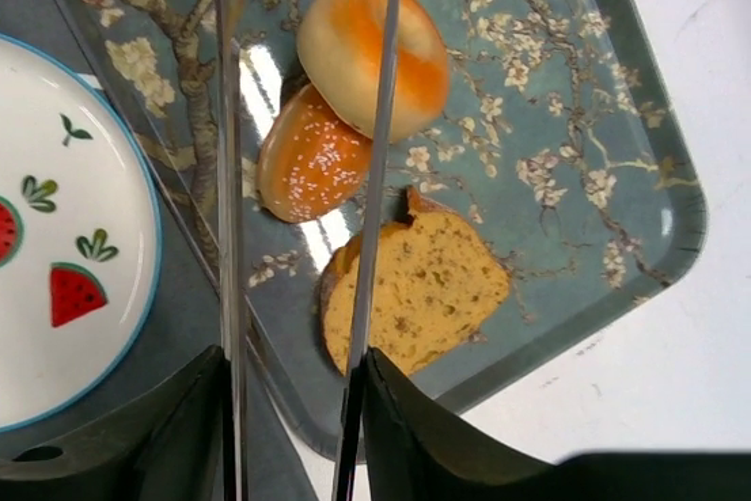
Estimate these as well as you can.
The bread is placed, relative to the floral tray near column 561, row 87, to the left in this shot.
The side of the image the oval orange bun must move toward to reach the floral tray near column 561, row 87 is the right.
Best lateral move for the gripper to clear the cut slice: left.
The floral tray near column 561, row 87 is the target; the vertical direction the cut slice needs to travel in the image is up.
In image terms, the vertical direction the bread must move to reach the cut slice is down.
